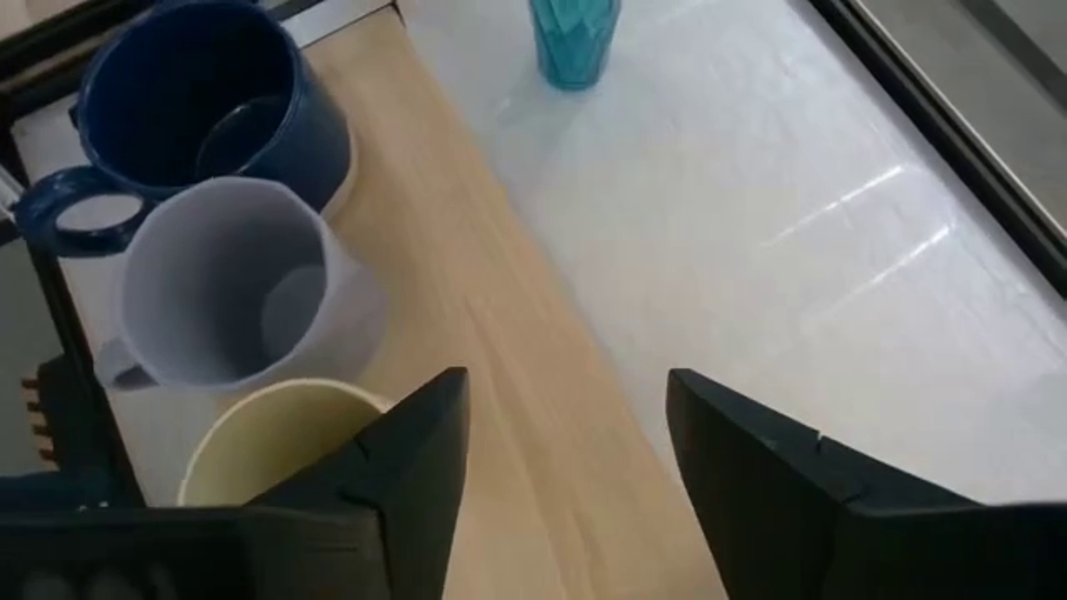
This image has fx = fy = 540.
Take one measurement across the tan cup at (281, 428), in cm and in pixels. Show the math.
True size ≈ 6.0 cm
Edge pixels: (179, 490), (354, 385)
Apparent size = √((354 − 179)² + (490 − 385)²) = 204 px
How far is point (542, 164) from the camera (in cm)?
48.6
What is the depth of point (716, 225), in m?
0.465
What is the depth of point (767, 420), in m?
0.079
